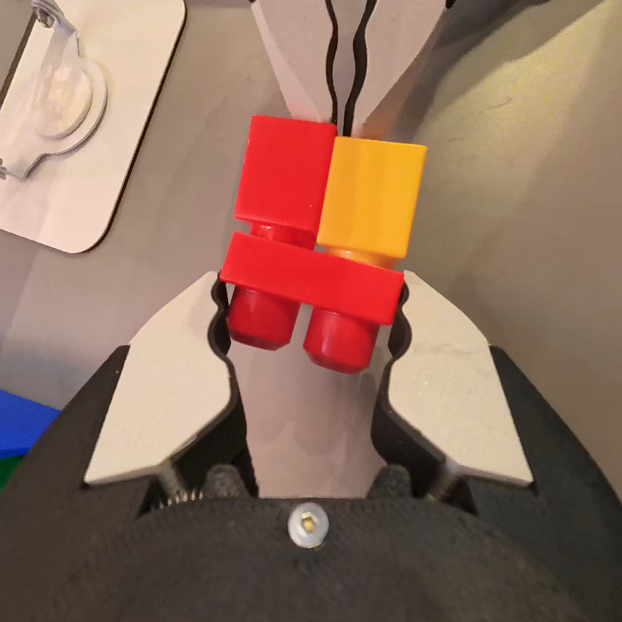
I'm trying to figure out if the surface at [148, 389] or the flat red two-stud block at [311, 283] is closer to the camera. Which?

The surface at [148, 389]

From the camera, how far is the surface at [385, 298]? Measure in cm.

11.1 centimeters

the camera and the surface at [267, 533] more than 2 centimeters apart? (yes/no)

Yes

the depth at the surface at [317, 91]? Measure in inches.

4.2 inches

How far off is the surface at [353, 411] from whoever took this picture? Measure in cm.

18.3 centimeters

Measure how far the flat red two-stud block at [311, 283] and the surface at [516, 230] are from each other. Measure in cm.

12.6 centimeters

